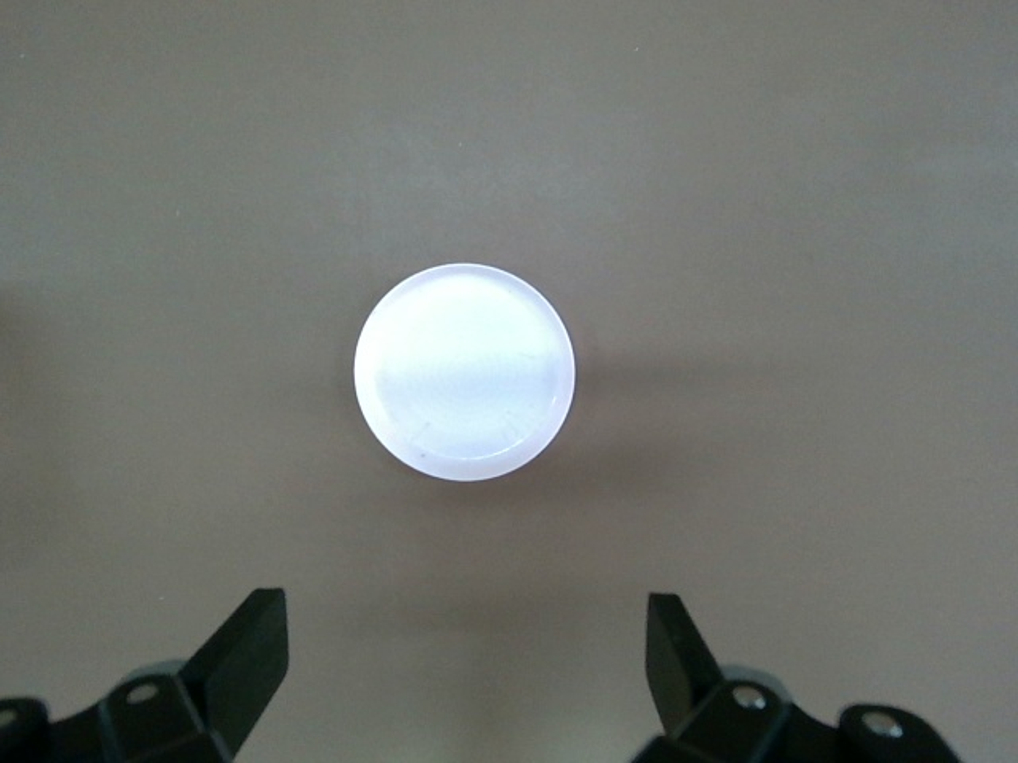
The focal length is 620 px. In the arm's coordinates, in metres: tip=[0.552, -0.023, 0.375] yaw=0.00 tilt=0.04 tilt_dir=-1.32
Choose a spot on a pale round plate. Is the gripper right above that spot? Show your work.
Pale round plate: pixel (465, 369)
Spot straight below the gripper: (492, 388)
Gap right in the picture ~ -0.023 m
Gap up in the picture ~ 0.016 m
Picture right, in the arm's axes = (cos(yaw), sin(yaw)) = (cos(0.00), sin(0.00)) = (1.000, 0.000)
Picture up, in the arm's axes = (-sin(yaw), cos(yaw)) = (0.000, 1.000)
Move = gap right * picture right + gap up * picture up = -0.023 * (1.000, 0.000) + 0.016 * (0.000, 1.000) = (-0.023, 0.016) m
New position = tip + move = (0.552, -0.023) + (-0.023, 0.016) = (0.529, -0.007) m
Length of the move = sqrt((-0.023)**2 + 0.016**2) = 0.028 m
Lined up (within 0.02 m)? 0.028 >= 0.02, so no
